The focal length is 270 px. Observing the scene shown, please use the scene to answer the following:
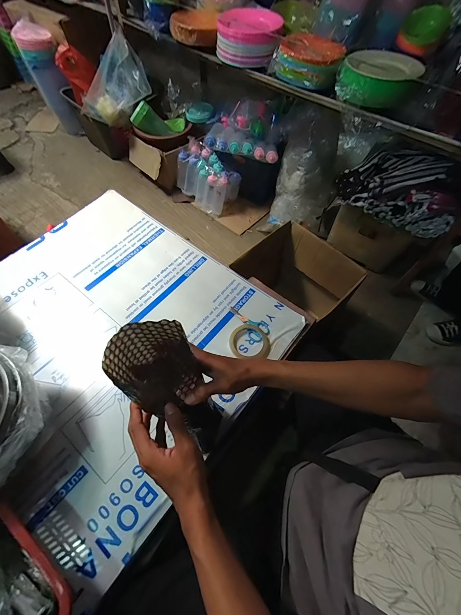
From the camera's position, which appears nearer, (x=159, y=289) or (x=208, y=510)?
(x=208, y=510)

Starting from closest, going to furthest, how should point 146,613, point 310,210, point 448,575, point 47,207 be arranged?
point 448,575 < point 146,613 < point 310,210 < point 47,207

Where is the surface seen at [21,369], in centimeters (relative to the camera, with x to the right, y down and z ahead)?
(-39.3, 11.7, 51.6)

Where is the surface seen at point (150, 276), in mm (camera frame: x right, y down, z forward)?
(-232, -91, 797)

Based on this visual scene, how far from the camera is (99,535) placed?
49.6 centimetres

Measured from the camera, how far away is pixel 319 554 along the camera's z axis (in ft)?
1.20

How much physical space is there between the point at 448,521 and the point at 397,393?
14.3 cm

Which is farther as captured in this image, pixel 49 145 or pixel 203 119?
pixel 49 145

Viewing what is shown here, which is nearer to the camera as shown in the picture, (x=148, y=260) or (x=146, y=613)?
(x=146, y=613)

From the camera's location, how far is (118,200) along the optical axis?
0.93m

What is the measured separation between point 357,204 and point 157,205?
1073 millimetres

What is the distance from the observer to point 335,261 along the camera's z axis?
3.317 feet

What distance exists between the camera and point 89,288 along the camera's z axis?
793mm

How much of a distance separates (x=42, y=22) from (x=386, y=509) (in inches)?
93.76

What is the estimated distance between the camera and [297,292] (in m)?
1.20

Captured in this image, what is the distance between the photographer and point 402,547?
1.009ft

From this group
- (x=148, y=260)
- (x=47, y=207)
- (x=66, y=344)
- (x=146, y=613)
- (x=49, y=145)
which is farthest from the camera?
(x=49, y=145)

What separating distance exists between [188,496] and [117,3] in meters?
1.80

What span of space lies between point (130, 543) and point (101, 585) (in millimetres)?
66

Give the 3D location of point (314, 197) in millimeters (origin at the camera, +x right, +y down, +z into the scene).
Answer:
(409, -536, 1331)

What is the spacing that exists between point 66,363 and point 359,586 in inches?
26.80

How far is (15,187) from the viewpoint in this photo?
159.0 cm

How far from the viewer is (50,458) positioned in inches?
22.11
